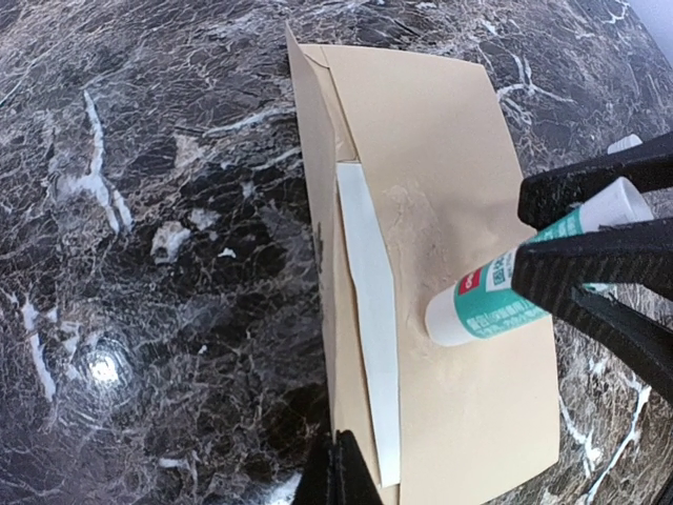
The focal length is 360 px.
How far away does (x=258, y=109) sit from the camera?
0.457 ft

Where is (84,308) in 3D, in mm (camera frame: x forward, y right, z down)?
(111, -89, 20)

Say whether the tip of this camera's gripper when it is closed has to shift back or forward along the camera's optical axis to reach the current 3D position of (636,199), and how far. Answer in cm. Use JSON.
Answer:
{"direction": "back", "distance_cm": 2.8}

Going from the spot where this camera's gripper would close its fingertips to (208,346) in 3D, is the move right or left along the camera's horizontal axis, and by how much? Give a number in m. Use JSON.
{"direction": "left", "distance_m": 0.044}

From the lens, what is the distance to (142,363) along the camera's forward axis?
11.3 cm

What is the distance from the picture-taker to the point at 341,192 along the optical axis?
0.14m

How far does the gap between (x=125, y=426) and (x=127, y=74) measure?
0.14m

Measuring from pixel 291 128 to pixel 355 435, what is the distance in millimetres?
122

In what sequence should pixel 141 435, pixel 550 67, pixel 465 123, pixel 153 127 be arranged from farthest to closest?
pixel 550 67 > pixel 465 123 > pixel 153 127 > pixel 141 435

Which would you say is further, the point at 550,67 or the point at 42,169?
the point at 550,67

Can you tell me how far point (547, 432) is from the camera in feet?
0.47

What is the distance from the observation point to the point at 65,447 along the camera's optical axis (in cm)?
9.9

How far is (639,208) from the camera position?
0.204 ft

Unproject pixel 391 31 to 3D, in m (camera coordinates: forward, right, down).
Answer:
(0.164, 0.034, -0.118)

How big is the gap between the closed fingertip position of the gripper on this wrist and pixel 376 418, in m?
0.04

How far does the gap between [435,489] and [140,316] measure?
0.14 metres

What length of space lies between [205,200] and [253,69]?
0.06 metres

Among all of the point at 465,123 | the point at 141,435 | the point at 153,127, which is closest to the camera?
the point at 141,435

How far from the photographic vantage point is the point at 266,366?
0.12 metres

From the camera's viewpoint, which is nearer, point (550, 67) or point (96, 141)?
point (96, 141)

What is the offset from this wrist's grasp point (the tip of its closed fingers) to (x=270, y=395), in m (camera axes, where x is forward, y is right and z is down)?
(0.029, -0.023, -0.004)

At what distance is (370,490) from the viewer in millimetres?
63

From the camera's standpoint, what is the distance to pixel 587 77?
20.4cm

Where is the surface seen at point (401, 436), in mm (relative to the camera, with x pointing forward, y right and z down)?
(125, 28, 70)

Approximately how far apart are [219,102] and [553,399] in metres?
0.21

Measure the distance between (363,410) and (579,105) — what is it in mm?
236

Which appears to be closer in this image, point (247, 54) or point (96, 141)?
point (96, 141)
